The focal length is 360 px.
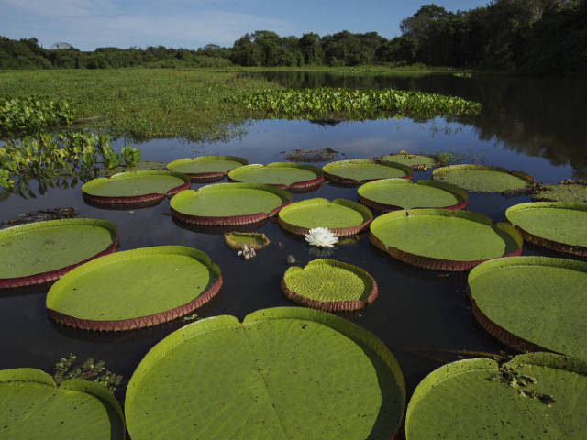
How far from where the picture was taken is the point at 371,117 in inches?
544

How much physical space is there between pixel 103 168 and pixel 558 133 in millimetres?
12109

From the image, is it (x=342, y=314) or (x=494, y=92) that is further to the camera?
(x=494, y=92)

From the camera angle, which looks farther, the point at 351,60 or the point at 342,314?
the point at 351,60

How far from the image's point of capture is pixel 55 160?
7.61 m

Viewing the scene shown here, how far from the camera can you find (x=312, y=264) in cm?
372

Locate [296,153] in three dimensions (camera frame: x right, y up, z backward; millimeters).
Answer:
(79, 1641, -8938)

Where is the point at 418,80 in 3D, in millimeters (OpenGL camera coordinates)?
(10242, 11442, -29625)

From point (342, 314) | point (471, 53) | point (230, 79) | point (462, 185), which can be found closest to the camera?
point (342, 314)

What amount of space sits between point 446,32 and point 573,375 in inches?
2279

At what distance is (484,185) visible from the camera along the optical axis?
6.27m

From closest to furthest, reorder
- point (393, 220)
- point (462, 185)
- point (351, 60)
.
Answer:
point (393, 220) → point (462, 185) → point (351, 60)

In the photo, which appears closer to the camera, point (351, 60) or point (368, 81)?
point (368, 81)

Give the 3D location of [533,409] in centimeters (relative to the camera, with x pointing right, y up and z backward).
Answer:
(138, -109, -208)

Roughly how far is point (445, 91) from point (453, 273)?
65.5ft

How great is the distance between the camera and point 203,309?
10.9 feet

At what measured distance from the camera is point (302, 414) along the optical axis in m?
2.06

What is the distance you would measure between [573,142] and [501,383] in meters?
9.87

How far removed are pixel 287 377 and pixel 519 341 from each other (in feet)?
5.64

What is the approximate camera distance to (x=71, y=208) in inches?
222

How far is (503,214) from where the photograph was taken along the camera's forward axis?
5.17 metres

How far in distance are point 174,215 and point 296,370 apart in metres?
3.51

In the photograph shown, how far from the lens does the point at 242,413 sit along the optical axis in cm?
206
